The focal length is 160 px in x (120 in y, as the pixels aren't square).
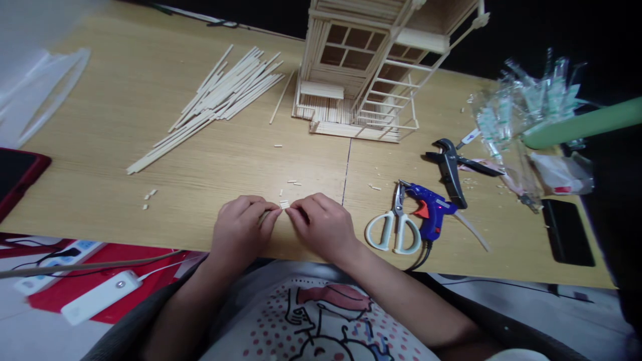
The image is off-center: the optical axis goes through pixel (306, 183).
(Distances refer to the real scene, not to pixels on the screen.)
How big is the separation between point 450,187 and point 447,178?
2.5 cm

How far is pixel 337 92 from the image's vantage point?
0.31 metres

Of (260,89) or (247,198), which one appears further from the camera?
(260,89)

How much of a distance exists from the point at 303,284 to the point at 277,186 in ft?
0.67

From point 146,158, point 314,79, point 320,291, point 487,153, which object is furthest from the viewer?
point 487,153

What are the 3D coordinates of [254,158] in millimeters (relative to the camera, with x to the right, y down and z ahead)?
(-95, -60, 292)

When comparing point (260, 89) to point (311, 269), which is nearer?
point (311, 269)

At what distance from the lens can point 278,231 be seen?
0.859ft

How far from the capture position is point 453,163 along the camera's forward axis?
32.5 cm

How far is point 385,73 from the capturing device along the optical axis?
0.36 metres

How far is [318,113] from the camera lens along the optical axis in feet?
1.09

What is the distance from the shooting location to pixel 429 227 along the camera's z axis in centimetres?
28.3

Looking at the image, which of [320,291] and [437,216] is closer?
[320,291]

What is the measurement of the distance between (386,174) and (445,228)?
17.4 centimetres

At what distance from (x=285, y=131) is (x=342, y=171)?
15.4cm

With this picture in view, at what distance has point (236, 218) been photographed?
0.20 meters

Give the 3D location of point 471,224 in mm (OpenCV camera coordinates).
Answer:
(326, 111, 312)

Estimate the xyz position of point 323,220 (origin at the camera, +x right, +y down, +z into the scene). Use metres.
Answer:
(0.022, 0.064, 0.202)

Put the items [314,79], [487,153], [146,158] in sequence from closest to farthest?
[146,158] < [314,79] < [487,153]

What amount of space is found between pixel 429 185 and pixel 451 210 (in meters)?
0.07

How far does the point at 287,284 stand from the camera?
0.24 meters

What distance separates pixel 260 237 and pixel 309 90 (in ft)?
1.14

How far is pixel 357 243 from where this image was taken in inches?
8.79
